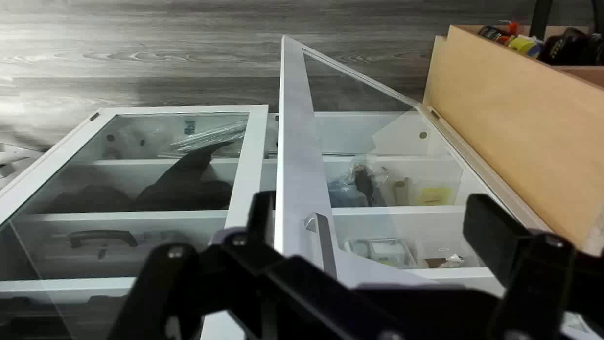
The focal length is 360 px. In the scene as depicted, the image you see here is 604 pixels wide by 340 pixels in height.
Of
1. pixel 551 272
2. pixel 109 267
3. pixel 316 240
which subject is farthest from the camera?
pixel 109 267

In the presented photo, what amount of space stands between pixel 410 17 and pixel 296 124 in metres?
0.931

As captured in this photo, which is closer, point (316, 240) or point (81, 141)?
point (316, 240)

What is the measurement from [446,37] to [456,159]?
1.540 feet

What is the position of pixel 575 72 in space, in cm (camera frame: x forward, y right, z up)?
(91.4, 69.5, 24.7)

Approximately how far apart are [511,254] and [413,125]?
1.319m

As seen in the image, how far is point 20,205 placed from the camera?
80.7 centimetres

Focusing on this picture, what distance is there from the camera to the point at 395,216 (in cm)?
87.3

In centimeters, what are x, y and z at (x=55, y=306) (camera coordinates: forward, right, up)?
(66.1, -45.4, -25.2)

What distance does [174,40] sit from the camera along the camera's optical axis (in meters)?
1.309

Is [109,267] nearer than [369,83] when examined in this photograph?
Yes

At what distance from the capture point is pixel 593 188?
0.673 metres

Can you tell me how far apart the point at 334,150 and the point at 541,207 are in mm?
708

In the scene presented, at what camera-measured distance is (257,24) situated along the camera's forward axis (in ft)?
4.233

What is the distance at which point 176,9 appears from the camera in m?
1.255

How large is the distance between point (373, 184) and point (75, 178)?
2.815 feet

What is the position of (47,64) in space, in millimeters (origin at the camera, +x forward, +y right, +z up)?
(1338, -948, 393)

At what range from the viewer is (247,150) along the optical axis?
40.35 inches

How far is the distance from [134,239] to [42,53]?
0.957m

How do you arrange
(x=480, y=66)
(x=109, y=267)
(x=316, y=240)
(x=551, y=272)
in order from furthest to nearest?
(x=480, y=66)
(x=109, y=267)
(x=316, y=240)
(x=551, y=272)

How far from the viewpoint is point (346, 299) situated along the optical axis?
3.24 inches

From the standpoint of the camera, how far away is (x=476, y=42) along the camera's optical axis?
106.1 centimetres
